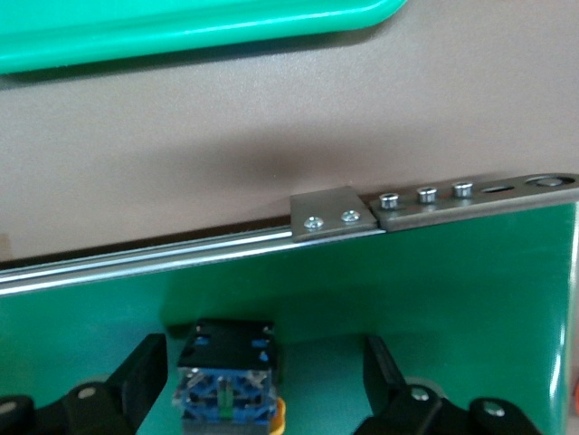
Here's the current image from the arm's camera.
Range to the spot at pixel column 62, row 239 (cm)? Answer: That's 21.1 cm.
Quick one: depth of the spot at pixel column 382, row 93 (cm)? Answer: Estimated at 18.1 cm.
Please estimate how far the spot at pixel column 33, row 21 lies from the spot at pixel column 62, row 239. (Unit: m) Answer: 0.118 m
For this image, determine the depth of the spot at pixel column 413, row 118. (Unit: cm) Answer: The camera is 18.4 cm from the spot at pixel column 413, row 118.
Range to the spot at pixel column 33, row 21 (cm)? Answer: About 17.2 cm from the camera.
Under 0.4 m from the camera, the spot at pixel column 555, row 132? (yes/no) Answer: yes
